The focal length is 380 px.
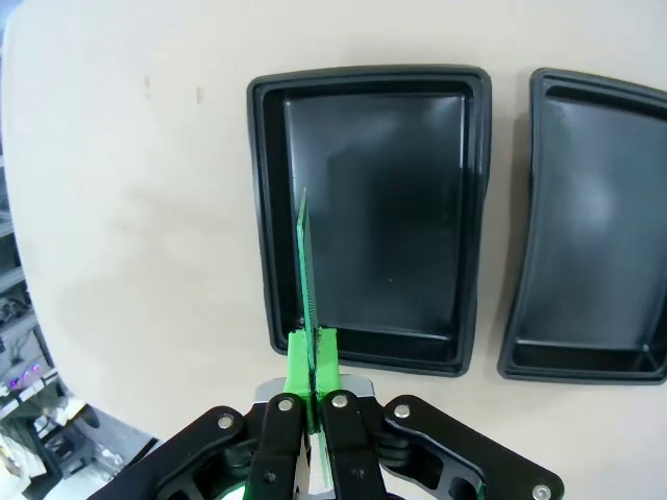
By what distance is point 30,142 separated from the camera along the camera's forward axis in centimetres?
33.0

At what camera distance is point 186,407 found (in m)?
0.379

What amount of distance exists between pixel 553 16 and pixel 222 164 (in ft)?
0.812

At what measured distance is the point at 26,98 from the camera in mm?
313

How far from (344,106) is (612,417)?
322mm

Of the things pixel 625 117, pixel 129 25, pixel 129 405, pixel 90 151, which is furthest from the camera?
pixel 129 405

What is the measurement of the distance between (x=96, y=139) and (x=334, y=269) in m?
0.255

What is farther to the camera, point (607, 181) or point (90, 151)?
point (90, 151)

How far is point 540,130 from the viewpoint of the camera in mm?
171

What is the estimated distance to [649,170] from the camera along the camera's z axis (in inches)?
6.83

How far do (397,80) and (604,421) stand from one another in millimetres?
308

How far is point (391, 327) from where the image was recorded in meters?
0.265

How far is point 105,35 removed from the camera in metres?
0.257

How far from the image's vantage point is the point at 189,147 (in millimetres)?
268

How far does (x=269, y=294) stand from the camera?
25.1 centimetres

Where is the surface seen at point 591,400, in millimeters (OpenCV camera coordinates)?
(206, 114, 237)

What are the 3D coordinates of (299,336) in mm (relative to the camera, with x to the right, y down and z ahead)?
(-13, 29, 137)

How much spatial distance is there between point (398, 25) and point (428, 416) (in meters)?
0.212

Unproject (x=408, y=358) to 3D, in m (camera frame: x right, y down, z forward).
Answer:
(0.050, 0.068, 0.244)

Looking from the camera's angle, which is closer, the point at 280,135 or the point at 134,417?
the point at 280,135

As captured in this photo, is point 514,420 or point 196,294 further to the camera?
point 196,294

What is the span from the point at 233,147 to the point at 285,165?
4.7cm

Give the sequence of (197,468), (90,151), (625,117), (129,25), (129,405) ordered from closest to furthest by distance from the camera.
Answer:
1. (197,468)
2. (625,117)
3. (129,25)
4. (90,151)
5. (129,405)
